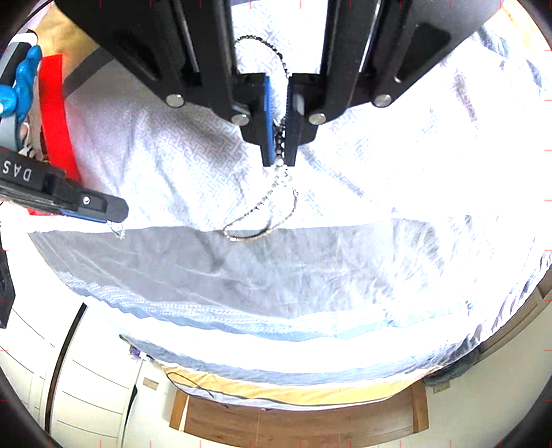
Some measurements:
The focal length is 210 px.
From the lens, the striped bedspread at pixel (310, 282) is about 22.8 cm away.
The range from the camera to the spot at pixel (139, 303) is 33.4 cm.
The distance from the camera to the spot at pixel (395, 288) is 23.5 cm.
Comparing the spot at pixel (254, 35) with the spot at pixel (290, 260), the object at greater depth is the spot at pixel (290, 260).
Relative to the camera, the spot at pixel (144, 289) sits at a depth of 29.1 cm.
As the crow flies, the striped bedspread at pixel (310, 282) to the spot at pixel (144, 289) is 27.4 cm.
